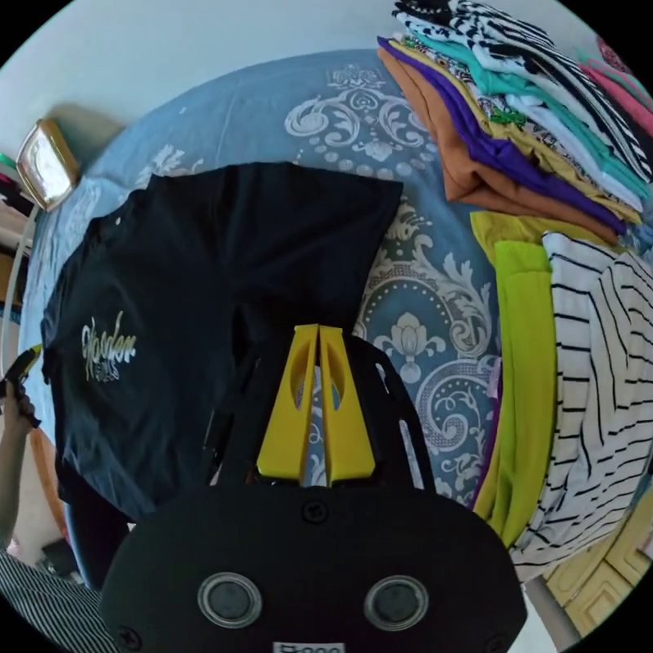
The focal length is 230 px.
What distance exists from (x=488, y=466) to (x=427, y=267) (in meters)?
0.241

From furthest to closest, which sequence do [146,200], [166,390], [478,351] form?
[146,200]
[166,390]
[478,351]

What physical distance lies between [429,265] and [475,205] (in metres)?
0.115

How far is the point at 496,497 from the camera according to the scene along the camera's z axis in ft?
0.502

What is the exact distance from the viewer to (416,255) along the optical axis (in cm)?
24.4

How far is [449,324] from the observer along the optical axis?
22.8 centimetres

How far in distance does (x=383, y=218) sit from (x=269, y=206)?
148mm

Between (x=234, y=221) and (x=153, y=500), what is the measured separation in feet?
1.447

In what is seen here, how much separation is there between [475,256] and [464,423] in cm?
18.8

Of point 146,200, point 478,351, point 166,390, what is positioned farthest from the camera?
point 146,200

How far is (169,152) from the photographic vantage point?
35.8 cm

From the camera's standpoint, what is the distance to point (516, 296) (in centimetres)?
16.5

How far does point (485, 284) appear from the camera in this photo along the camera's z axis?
227 mm

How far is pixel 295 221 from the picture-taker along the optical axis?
270 mm

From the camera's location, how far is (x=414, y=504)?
0.045 metres

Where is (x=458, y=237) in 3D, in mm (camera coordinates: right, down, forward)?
(158, -106, 238)

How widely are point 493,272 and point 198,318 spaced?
1.210ft

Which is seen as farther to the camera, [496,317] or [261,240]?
[261,240]

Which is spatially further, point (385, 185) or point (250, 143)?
point (250, 143)

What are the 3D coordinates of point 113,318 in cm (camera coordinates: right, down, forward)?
(-38.3, -1.8, 30.7)

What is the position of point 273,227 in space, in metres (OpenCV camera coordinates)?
(-0.066, -0.125, 0.272)

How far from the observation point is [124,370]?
285 millimetres

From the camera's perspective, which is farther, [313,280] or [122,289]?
[122,289]
